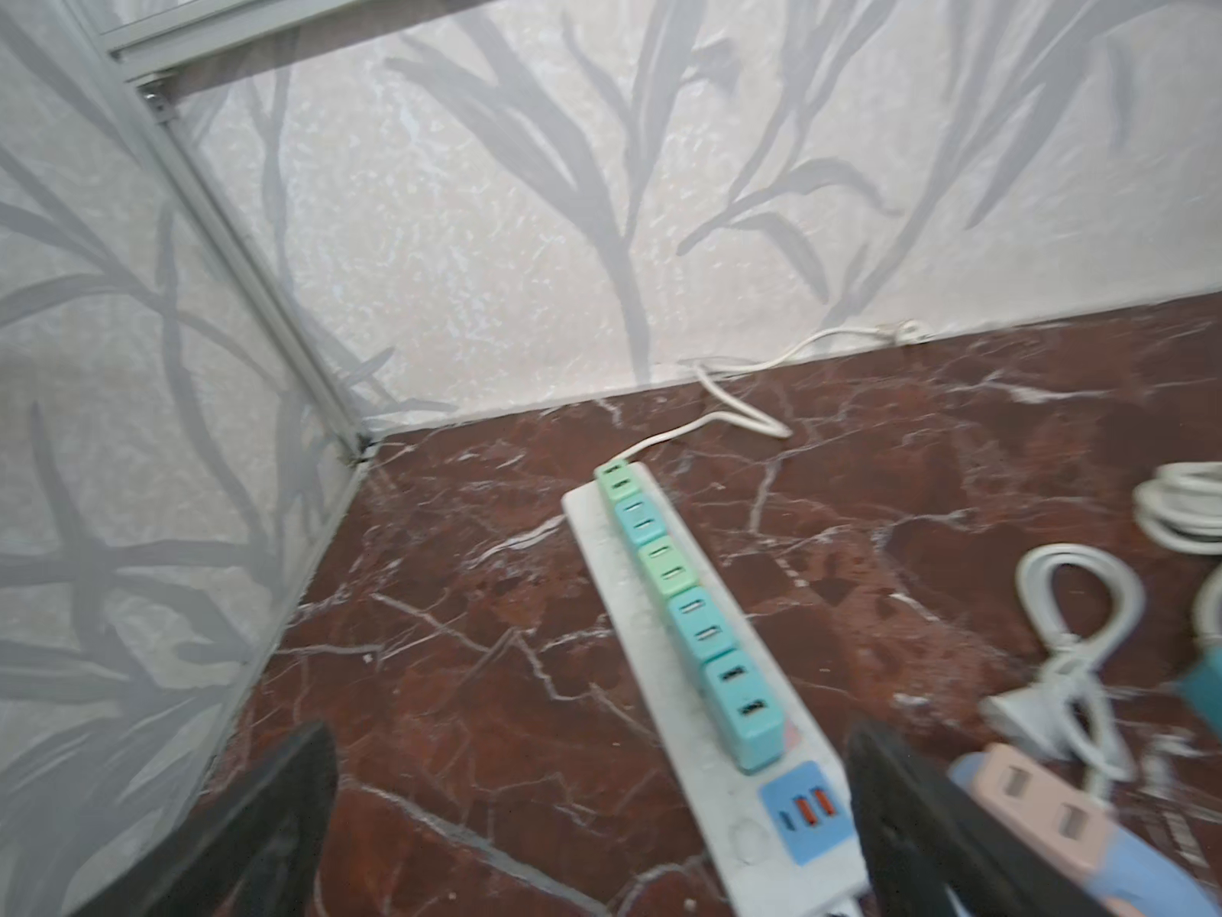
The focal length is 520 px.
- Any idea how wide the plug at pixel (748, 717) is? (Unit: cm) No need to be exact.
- Approximately 3 cm
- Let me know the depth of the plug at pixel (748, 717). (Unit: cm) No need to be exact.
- Approximately 25 cm
